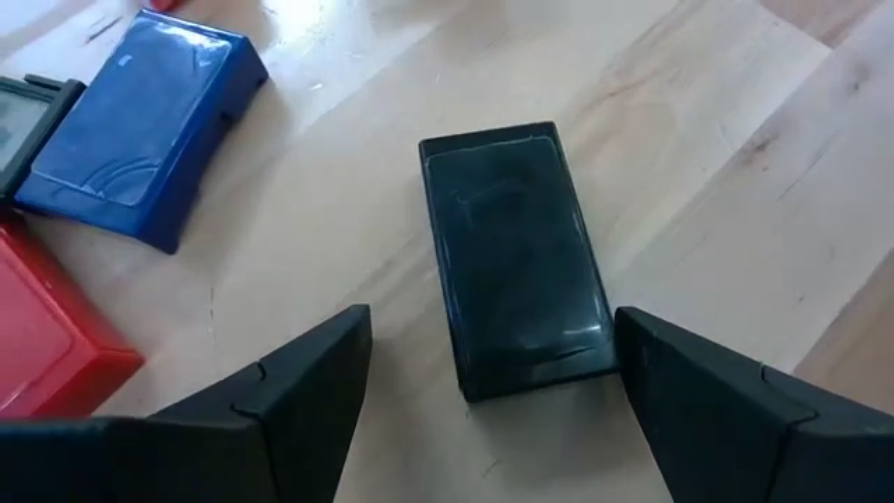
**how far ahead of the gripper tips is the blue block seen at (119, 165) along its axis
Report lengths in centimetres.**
1.0 cm more.

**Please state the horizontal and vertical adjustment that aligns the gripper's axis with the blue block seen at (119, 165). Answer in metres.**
Move the gripper 0.089 m to the left and 0.039 m up.

